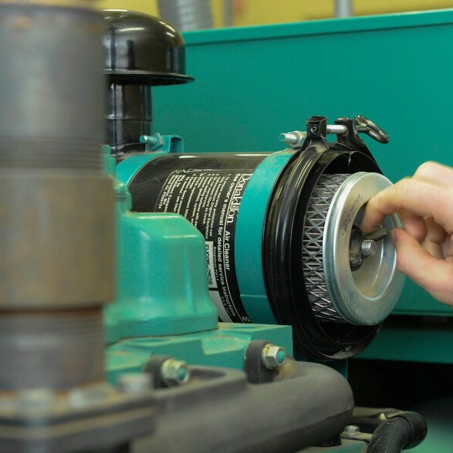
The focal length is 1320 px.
Length of the round metal cap located at (374, 270)?
a: 0.11 metres
b: 0.19 metres
a
Planning a pinch grasp on the cylindrical air filter: how wide is it?
a: 0.15 metres
b: 0.22 metres
a
Looking at this photo, what's the depth of the cylindrical air filter?
a: 0.94 metres
b: 0.66 metres
a
